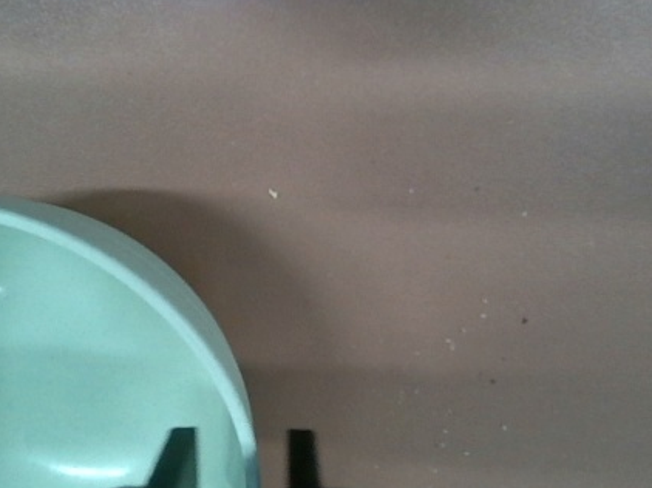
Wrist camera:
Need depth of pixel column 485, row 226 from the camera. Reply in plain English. The camera is 175 mm from pixel column 485, row 226.
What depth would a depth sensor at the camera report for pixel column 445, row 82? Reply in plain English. 162 mm or so.
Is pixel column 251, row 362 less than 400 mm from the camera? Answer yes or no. yes
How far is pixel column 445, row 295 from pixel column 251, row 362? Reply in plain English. Approximately 64 mm.
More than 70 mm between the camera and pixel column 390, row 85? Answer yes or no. yes
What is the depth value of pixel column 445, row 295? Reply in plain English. Pixel column 445, row 295 sits about 182 mm away.
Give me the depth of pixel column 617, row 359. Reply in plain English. 189 mm from the camera.
